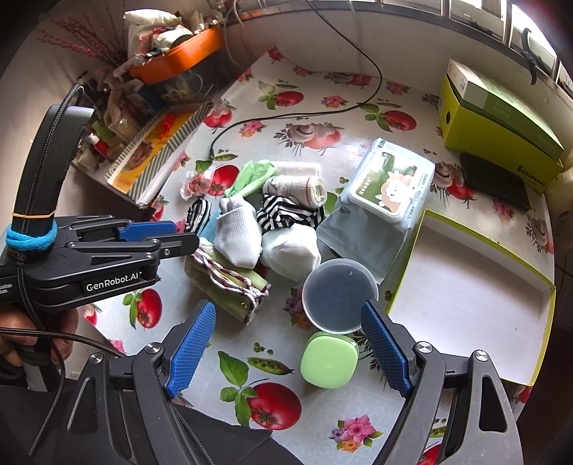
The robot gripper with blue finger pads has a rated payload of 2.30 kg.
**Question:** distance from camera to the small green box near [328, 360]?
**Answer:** 17.1 cm

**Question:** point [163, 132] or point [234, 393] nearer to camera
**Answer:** Point [234, 393]

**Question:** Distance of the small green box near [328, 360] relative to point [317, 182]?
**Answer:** 19.9 cm

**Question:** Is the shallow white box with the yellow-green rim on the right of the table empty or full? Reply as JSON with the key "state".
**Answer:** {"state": "empty"}

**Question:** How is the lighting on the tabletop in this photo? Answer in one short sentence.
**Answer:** The tabletop is brightly lit, with the objects on it clearly visible.

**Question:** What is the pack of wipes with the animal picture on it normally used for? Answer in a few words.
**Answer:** wiping and cleaning

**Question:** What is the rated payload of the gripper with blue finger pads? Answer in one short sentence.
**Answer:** The gripper's rated payload is 2.30 kg.

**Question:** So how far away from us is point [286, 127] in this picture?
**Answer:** 38.3 cm

